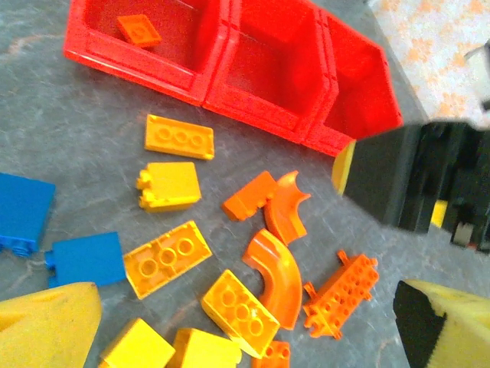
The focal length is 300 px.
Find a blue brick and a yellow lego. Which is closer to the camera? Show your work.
Blue brick: pixel (26, 198), depth: about 18.4 cm
Yellow lego: pixel (233, 308), depth: about 23.4 cm
Compare the depths: 18.4 < 23.4
Closer to the camera: blue brick
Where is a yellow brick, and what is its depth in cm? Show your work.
Position in the image: (167, 184)
Edge pixels: (137, 188), (198, 183)
Apparent size = sqrt((198 - 137)^2 + (188 - 183)^2) = 61 px
Actual size: about 5.1 cm
Distance from the camera = focal length * actual size / apparent size = 300 * 5.1 / 61 = 25.1 cm
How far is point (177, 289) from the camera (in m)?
0.239
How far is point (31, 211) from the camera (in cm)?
18.3
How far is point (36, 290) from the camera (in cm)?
19.5
